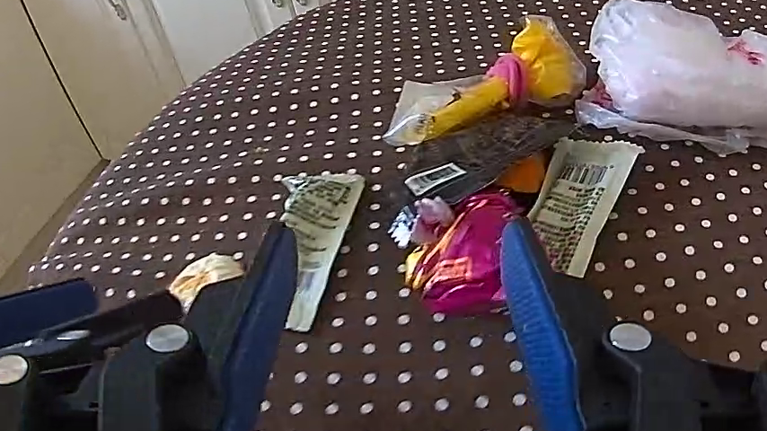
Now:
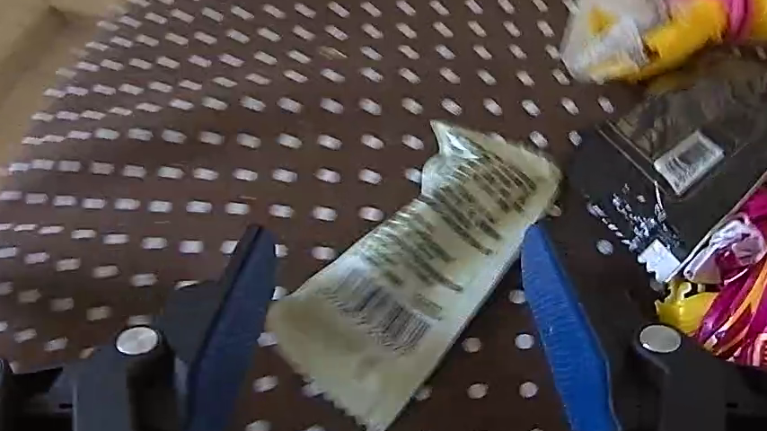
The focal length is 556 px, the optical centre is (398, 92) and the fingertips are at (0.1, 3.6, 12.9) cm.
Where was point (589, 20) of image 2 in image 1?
[402, 106]
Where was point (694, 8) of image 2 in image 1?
[483, 85]
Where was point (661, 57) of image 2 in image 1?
[439, 120]
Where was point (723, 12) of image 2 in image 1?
[504, 84]
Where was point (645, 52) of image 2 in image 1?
[429, 119]
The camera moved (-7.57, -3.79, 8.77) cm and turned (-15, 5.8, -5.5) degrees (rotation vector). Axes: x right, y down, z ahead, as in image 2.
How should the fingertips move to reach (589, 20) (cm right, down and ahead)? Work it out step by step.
Match in image 1: (402, 106)
Lens distortion: small
Without the rotation = (402, 106) rotated by (15, -5.8, 5.5) degrees = (350, -45)
Shift in x = 350 - 589 = -239 px
Pixels from centre = 350 - 398 = -48 px
Depth = (focal length * move right - pixels from centre * move ahead) / shift = (556 * (-7.57) - (-48) * 8.77) / (-239) = (-4208.92 - (-420.96)) / (-239) = -3787.96 / (-239) = 15.8 cm
Right of the camera ≈ 5.7 cm
Down from the camera ≈ -2.2 cm
Offset = (right, down, depth) - fingertips = (5.7, -2.2, 15.8) - (0.1, 3.6, 12.9) = (5.6, -5.8, 2.9) cm
Between the fingers? no
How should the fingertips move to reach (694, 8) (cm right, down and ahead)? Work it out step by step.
Match in image 1: (483, 85)
Lens distortion: too large to triangulate
Depth by eye ≈ 14.9 cm
Right of the camera ≈ 8.9 cm
Down from the camera ≈ -2.5 cm
Offset = (right, down, depth) - fingertips = (8.9, -2.5, 14.9) - (0.1, 3.6, 12.9) = (8.8, -6.1, 2.0) cm
Between the fingers? no
